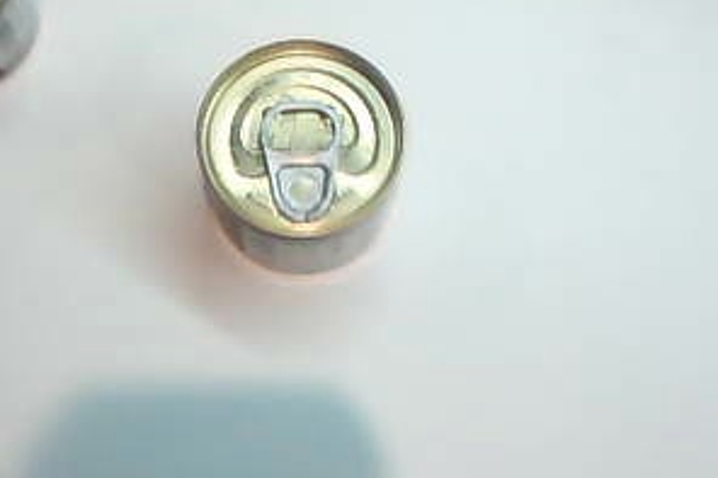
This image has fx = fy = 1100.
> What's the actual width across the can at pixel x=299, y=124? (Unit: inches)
2.0 in
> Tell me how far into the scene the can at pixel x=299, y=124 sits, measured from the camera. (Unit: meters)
0.290 m
